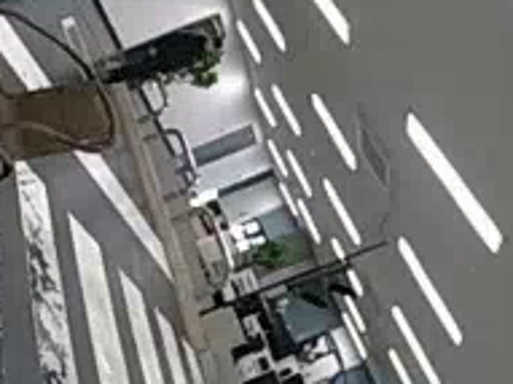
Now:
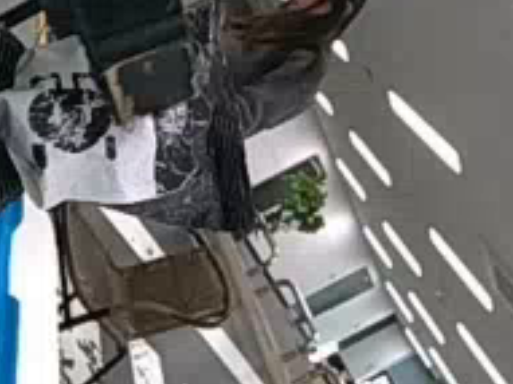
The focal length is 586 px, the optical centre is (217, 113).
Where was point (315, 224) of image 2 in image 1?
[209, 80]
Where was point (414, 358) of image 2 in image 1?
[284, 208]
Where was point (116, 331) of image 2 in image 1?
[3, 151]
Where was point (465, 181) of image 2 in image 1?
[351, 51]
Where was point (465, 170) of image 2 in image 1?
[353, 41]
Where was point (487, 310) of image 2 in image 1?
[351, 169]
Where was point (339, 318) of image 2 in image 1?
[221, 169]
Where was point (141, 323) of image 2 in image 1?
[28, 146]
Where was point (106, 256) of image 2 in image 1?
out of view
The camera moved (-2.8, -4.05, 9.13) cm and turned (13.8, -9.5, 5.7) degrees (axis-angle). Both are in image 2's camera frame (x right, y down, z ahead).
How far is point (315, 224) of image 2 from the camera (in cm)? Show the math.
Same point in image 1: (209, 80)
Lens distortion: small
Without the rotation = (209, 80) rotated by (-13.8, 9.5, -5.7) degrees = (312, 219)
Parallax in y = 219 − 224 = -5 px, too small to triangulate
Depth by eye ≈ 876.5 cm
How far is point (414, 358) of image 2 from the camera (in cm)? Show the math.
Same point in image 1: (284, 208)
Lens distortion: small
Without the rotation = (284, 208) rotated by (-13.8, 9.5, -5.7) degrees = (412, 355)
Parallax in y = 355 − 358 = -3 px, too small to triangulate
Depth by eye ≈ 790.2 cm
